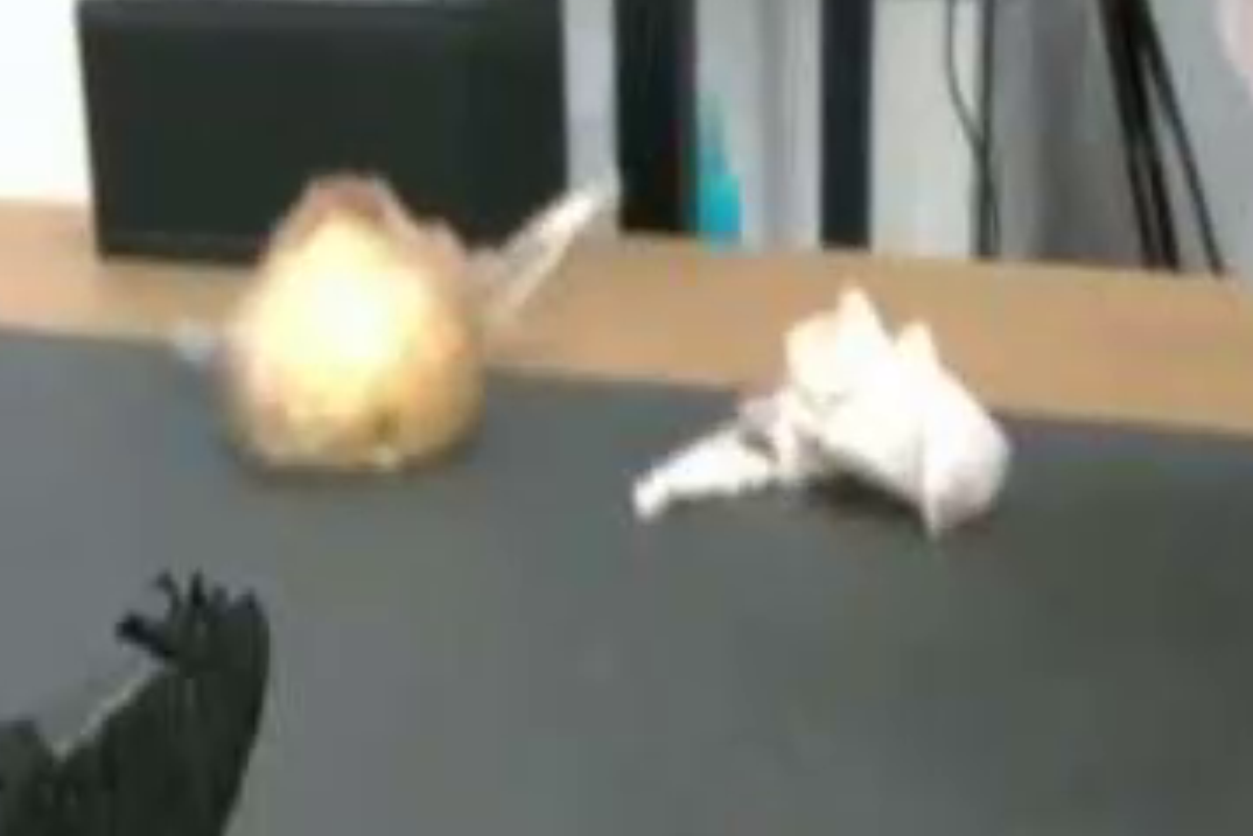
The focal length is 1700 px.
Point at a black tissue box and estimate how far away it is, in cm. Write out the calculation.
Pixel: (225, 85)
Edge pixels: (85, 120), (565, 120)
Apparent size = 565 - 85 = 480 px
Physical size ≈ 23.0 cm
Distance from the camera = focal length * physical size / apparent size = 1700 * 23.0 / 480 = 81.5 cm
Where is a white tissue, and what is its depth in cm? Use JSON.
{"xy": [866, 411], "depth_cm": 51.3}
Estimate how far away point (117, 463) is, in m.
0.57
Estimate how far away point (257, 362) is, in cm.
53.7
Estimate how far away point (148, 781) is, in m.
0.11
